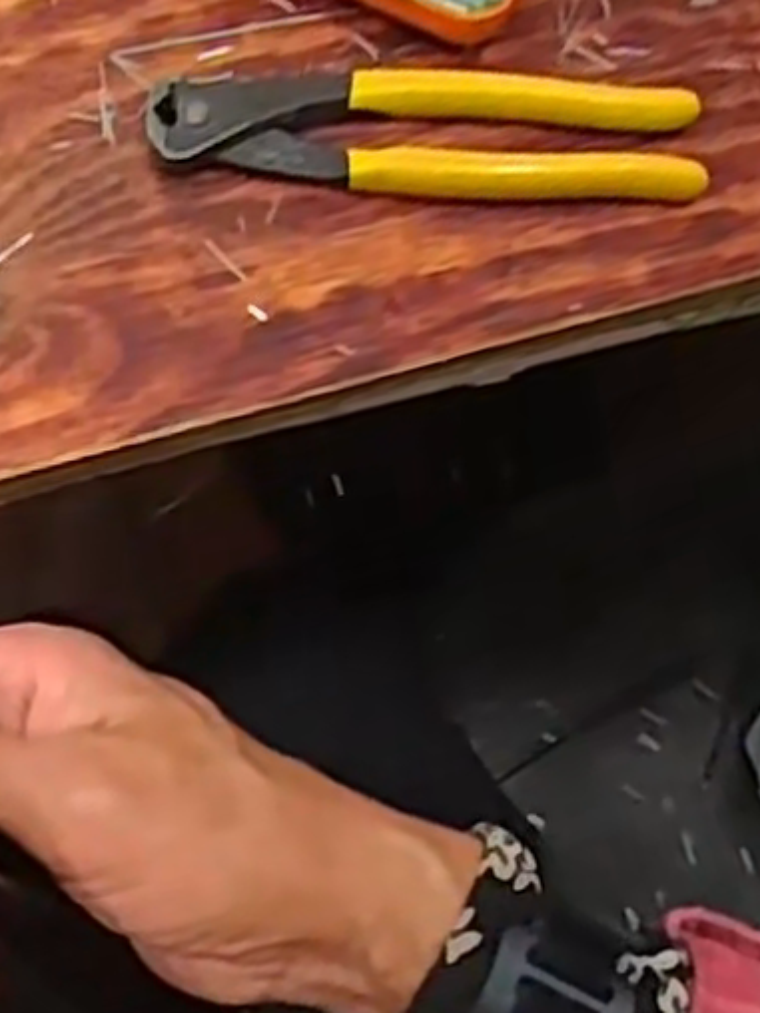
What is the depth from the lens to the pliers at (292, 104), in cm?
42.0
